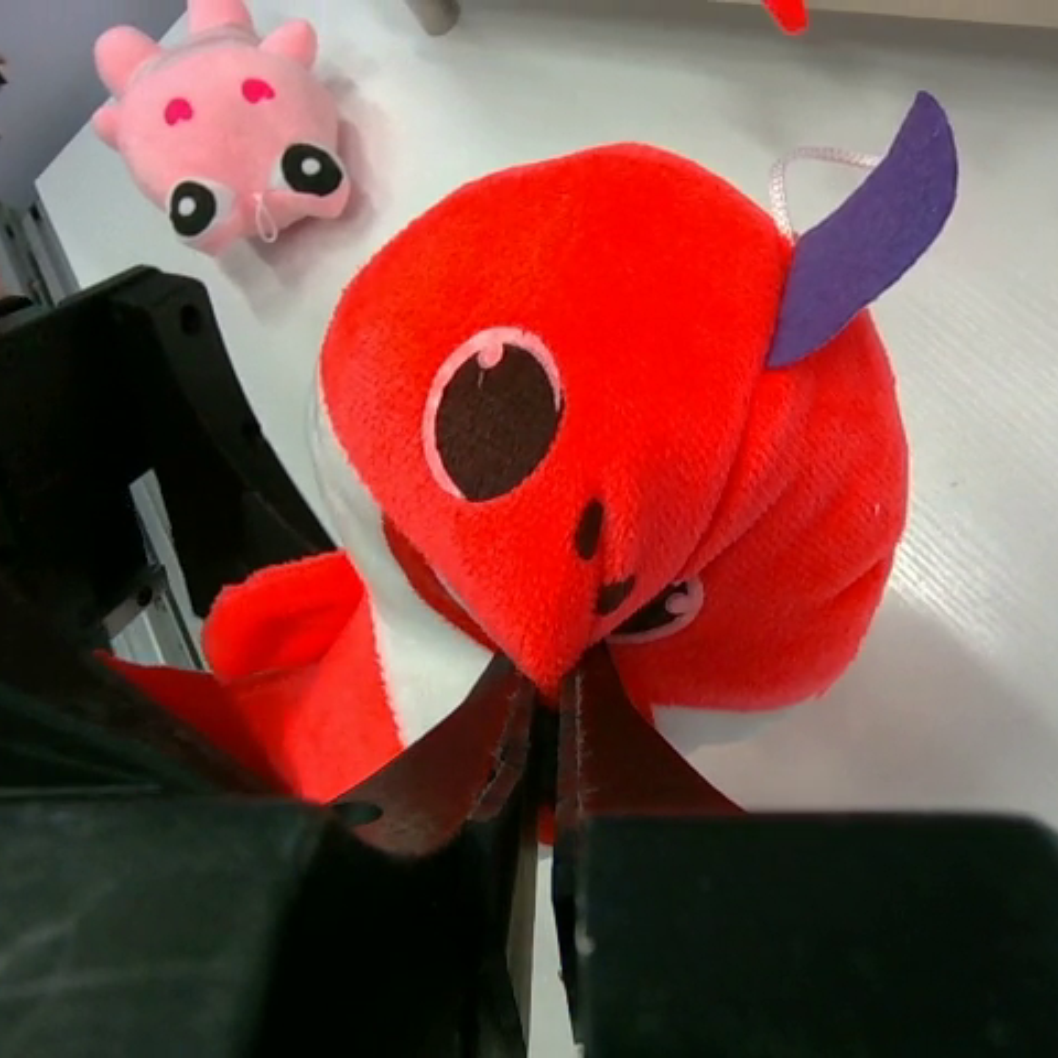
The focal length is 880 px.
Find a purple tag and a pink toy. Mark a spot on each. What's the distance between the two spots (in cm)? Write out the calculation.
Purple tag: pixel (871, 241), depth ≈ 11.5 cm
Pink toy: pixel (223, 122), depth ≈ 43.5 cm
Difference across the image ≈ 27.9 cm
Depth difference = 43.5 - 11.5 = 32.0 cm
Straight-line distance = sqrt(difference across the image^2 + depth difference^2) = sqrt(27.9^2 + 32.0^2) = 42.5 cm
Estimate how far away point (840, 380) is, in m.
0.125
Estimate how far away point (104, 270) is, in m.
0.580
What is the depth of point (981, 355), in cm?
30.8
